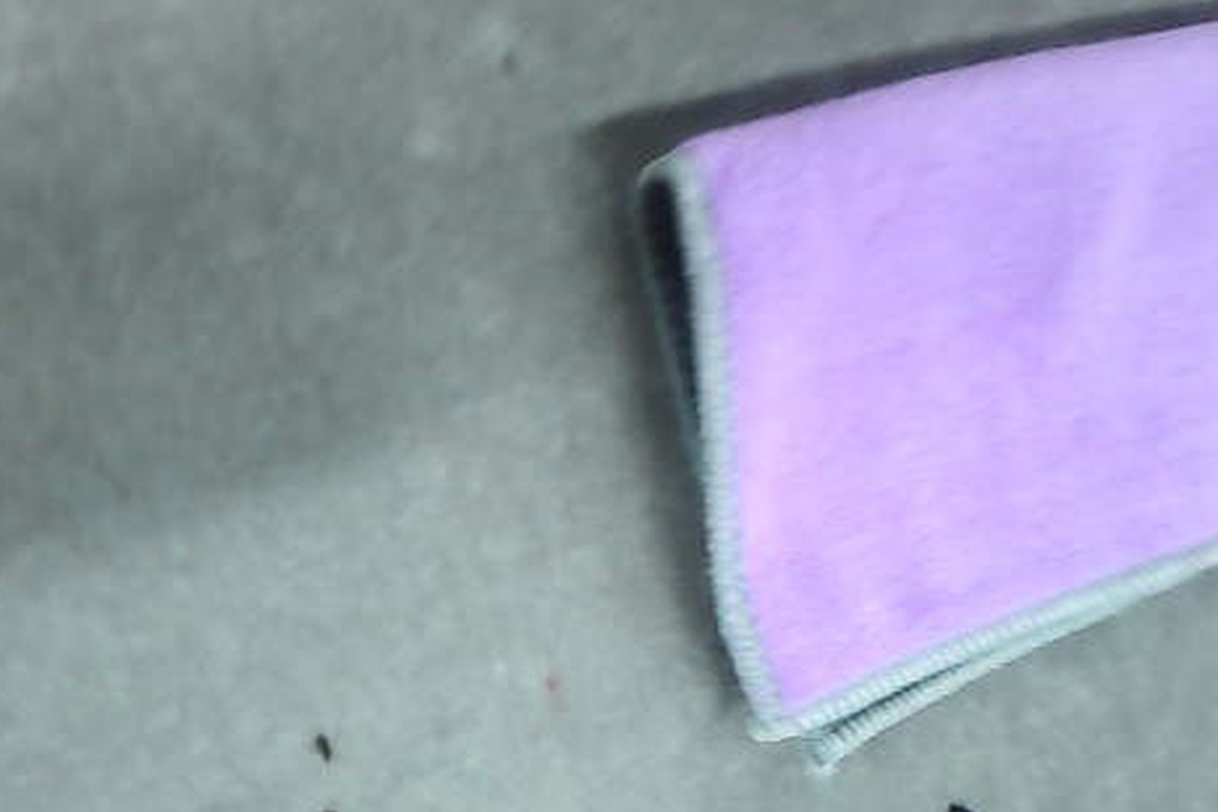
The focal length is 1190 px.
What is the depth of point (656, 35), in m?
0.221
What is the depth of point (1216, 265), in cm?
27.2
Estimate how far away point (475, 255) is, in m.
0.212
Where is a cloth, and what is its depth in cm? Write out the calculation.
Location: (1062, 360)
Edges: (1032, 54), (1143, 599)
Apparent size = √((1143 - 1032)² + (599 - 54)²) = 556 px
Real size ≈ 12.3 cm
Distance = focal length · real size / apparent size = 1190 · 12.3 / 556 = 26.3 cm
